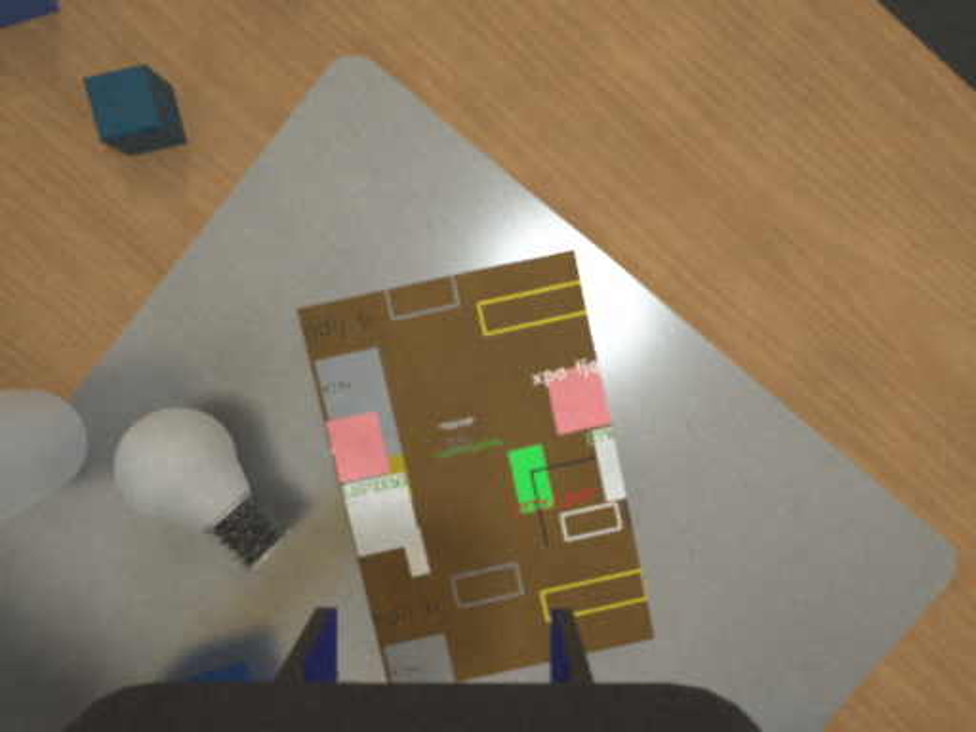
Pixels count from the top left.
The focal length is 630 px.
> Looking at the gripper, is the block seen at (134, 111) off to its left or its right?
left
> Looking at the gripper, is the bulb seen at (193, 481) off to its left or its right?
left
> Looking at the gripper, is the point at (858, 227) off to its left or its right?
right
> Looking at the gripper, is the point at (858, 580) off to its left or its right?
right
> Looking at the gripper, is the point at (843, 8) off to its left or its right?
right
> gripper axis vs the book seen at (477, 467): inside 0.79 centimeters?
no
